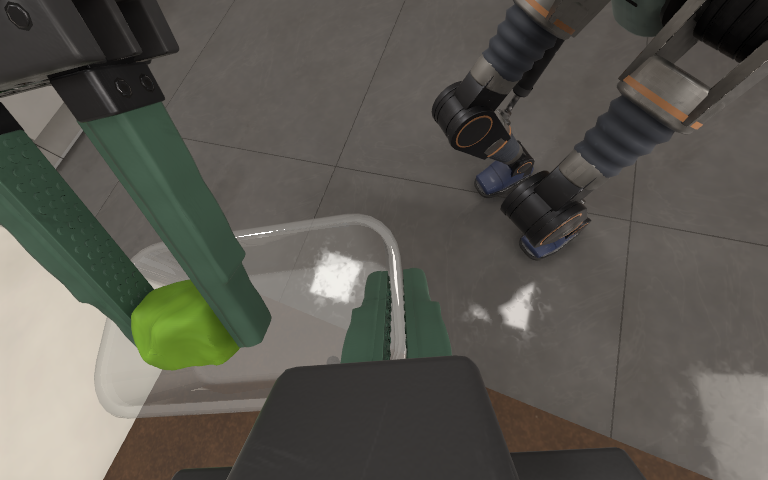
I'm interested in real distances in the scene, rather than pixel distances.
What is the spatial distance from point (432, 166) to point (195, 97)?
1263mm

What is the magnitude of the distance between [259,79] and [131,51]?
5.532ft

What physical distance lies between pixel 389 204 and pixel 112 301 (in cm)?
102.8

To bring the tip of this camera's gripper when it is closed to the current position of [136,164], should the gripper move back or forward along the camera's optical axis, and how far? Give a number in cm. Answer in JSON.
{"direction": "back", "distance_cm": 7.7}

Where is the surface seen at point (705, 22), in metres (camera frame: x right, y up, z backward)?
(0.392, 0.265, -0.378)

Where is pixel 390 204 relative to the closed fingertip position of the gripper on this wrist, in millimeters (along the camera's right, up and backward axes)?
(17, 153, -964)

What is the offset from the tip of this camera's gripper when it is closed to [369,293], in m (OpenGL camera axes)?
(-0.014, -0.001, 0.026)

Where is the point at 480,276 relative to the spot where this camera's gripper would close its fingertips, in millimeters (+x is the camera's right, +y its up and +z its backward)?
(298, -92, -814)

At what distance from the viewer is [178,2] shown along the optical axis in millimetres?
1886

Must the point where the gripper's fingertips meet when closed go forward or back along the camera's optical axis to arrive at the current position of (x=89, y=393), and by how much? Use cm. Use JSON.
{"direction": "forward", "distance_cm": 10.5}

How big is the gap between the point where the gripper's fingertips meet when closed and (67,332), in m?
0.344

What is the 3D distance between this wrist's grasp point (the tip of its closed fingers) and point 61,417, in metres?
0.330

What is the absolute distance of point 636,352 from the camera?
83.5 centimetres

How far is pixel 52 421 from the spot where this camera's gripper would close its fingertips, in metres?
0.339

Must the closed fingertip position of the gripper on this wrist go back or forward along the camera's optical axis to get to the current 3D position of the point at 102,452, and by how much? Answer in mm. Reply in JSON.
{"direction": "forward", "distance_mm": 84}

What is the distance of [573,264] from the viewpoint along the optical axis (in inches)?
37.10

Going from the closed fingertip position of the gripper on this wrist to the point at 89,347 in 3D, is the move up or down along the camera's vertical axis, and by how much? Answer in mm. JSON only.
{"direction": "down", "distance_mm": 76}

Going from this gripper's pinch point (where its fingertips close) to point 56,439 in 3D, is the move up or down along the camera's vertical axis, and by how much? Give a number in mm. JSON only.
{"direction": "down", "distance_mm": 145}

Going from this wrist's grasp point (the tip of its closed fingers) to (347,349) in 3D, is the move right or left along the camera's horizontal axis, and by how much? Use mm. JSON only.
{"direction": "left", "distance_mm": 19}

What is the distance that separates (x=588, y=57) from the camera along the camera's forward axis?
119.5cm
